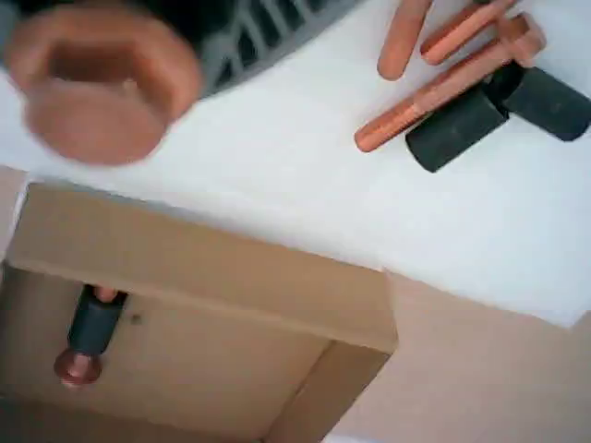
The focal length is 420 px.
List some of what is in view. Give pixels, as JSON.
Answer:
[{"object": "box", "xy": [232, 305]}]

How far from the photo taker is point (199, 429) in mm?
252
